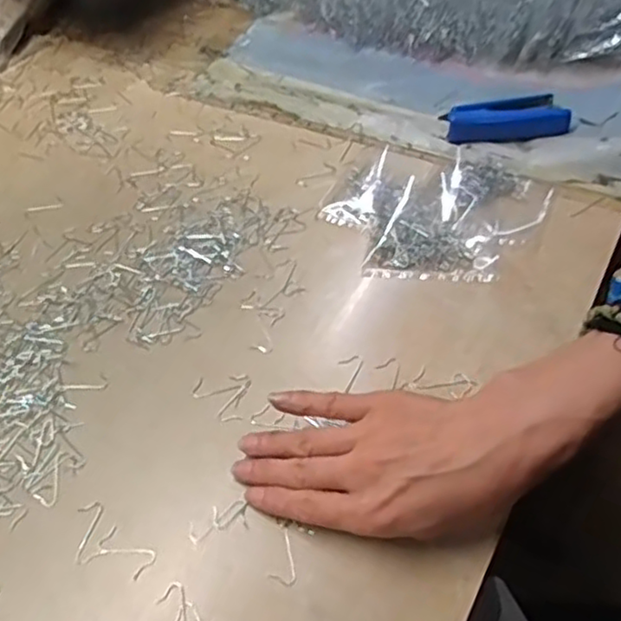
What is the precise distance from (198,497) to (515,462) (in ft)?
0.602

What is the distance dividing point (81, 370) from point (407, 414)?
0.234 metres

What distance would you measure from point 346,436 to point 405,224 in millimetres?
201

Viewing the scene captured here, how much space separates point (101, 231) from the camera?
0.556 metres

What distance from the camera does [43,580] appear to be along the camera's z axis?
382mm

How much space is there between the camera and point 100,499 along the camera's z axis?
41.0cm

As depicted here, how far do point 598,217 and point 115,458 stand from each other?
0.389 meters

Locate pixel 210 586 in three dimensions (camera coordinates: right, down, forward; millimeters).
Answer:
(-55, 151, 373)

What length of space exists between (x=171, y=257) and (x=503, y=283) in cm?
24.8

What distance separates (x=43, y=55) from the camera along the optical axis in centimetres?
73.1

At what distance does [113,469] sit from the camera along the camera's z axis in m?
0.422

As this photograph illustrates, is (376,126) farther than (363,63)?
No

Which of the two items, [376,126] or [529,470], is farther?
[376,126]

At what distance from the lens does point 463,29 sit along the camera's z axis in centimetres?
65.7

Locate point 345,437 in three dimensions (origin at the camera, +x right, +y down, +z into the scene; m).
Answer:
(0.019, 0.070, 0.380)

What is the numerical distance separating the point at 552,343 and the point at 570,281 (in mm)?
56

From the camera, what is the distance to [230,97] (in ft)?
2.149

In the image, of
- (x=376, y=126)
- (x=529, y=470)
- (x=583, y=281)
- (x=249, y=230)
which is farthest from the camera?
(x=376, y=126)

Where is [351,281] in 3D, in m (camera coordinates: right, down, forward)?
(0.030, -0.022, 0.503)

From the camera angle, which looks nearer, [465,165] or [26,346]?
[26,346]

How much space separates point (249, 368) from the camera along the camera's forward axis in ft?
1.517

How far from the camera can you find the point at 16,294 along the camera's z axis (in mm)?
517

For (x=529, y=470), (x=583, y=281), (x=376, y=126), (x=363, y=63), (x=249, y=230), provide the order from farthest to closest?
(x=363, y=63) → (x=376, y=126) → (x=249, y=230) → (x=583, y=281) → (x=529, y=470)
